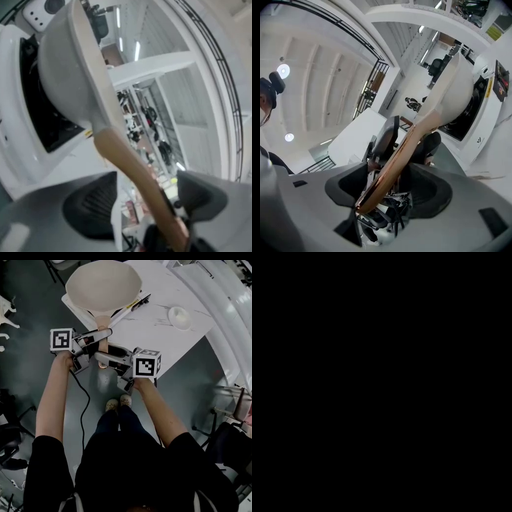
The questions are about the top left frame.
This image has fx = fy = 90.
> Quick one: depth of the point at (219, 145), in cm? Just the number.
119.2
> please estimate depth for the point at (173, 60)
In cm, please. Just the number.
107.2
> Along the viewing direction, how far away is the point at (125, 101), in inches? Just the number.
68.2
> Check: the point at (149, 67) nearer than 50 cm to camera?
No.
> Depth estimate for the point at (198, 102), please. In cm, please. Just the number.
168.3
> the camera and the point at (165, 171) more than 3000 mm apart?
No.
